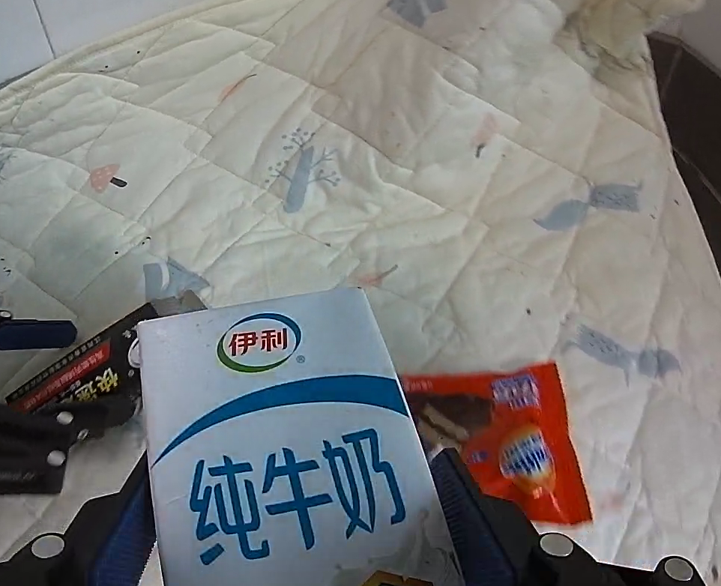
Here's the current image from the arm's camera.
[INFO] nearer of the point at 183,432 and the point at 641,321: The point at 183,432
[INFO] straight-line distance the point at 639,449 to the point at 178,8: 17 in
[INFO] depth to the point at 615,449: 9 in
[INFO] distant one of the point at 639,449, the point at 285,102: The point at 285,102
